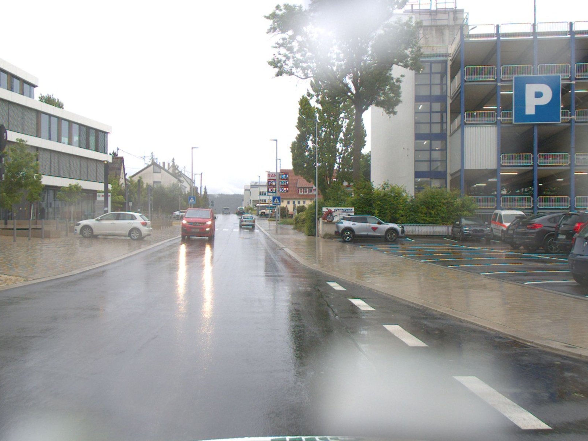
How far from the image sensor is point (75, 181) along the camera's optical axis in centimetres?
7900

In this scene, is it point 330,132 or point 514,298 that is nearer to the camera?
point 514,298

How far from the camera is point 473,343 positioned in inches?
294

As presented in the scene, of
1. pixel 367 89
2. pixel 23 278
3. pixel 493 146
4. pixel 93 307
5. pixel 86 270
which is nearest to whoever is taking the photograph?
pixel 93 307

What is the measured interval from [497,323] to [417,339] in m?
1.85

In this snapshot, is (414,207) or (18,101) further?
(18,101)

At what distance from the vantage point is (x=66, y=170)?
255ft

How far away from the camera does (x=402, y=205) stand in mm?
41123

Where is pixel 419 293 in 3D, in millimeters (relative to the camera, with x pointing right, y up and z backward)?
(2613, -1456, -12441)

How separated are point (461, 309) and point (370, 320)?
7.26ft

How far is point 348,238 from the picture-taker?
35.6 m

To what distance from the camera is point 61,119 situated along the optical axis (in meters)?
76.4

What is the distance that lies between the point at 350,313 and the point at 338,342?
2.38 meters

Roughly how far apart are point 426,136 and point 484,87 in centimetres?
611

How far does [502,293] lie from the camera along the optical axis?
11.9 m

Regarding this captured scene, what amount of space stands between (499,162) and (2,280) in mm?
37885

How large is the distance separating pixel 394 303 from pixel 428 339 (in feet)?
11.5

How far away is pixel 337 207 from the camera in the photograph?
4120cm

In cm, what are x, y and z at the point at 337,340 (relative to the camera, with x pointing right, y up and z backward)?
(54, -144, -749)

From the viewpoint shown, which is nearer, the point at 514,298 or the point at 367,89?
the point at 514,298

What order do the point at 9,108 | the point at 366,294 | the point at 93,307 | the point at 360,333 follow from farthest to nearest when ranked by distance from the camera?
the point at 9,108
the point at 366,294
the point at 93,307
the point at 360,333

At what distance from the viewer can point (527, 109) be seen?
43.4 metres

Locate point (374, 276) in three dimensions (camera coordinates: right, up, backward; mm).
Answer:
(2122, -1419, -15738)
